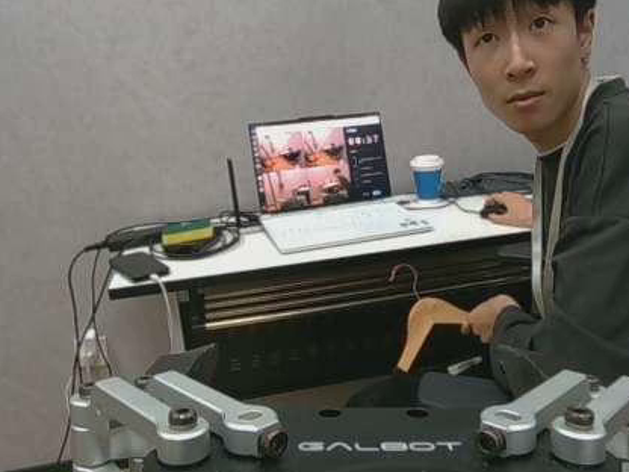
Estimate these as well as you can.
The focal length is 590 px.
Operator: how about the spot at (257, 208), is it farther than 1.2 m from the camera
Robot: Yes.
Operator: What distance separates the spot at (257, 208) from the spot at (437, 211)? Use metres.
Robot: Around 0.51 m.
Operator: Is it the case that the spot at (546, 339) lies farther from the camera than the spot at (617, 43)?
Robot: No.
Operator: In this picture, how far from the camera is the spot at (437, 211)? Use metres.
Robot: Around 1.48 m.
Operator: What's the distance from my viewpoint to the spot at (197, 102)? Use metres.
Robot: Around 1.58 m.
